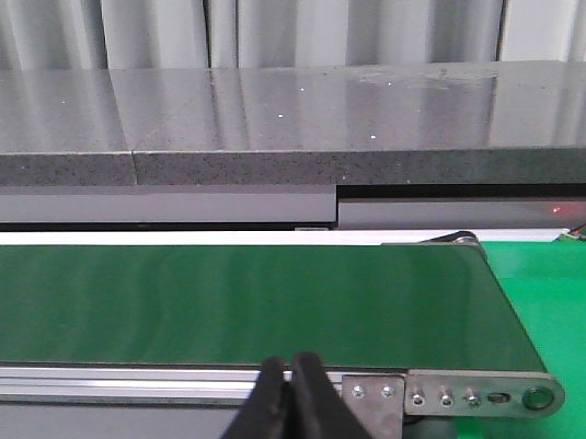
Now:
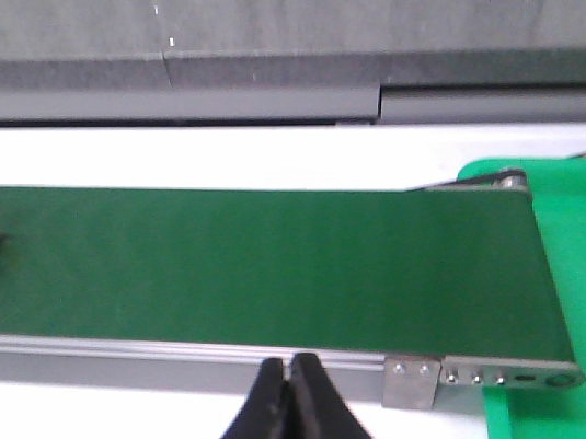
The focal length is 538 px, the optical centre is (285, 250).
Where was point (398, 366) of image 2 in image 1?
[357, 387]
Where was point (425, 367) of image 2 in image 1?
[387, 387]
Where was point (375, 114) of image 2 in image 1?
[332, 220]
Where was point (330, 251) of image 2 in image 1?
[284, 289]
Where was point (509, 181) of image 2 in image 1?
[461, 239]
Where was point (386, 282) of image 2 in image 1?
[342, 312]
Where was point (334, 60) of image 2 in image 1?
[292, 160]
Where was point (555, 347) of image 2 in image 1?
[528, 361]
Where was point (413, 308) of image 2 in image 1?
[372, 332]
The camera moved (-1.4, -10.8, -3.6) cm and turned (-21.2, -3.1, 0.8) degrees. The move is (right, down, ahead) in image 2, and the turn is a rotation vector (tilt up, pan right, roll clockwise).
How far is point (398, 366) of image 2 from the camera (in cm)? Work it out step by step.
In image 1: (357, 387)
Lens distortion: small
With the camera's turn undone = (357, 387) rotated by (21.2, 3.1, -0.8) degrees = (386, 184)
Parallax in y = 184 − 366 = -182 px
Pixels from centre = 184 − 250 = -66 px
Depth = (focal length × move down − pixels from centre × move ahead) ÷ parallax = (538 × (-10.8) − (-66) × (-3.6)) ÷ (-182) = (-5810.4 − 237.6) ÷ (-182) = -6048 ÷ (-182) = 33.2 cm
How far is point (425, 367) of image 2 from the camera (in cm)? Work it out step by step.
In image 1: (387, 387)
Lens distortion: small
With the camera's turn undone = (387, 387) rotated by (21.2, 3.1, -0.8) degrees = (416, 184)
Parallax in y = 184 − 367 = -183 px
Pixels from centre = 184 − 250 = -66 px
Depth = (focal length × move down − pixels from centre × move ahead) ÷ parallax = (538 × (-10.8) − (-66) × (-3.6)) ÷ (-183) = (-5810.4 − 237.6) ÷ (-183) = -6048 ÷ (-183) = 33.0 cm
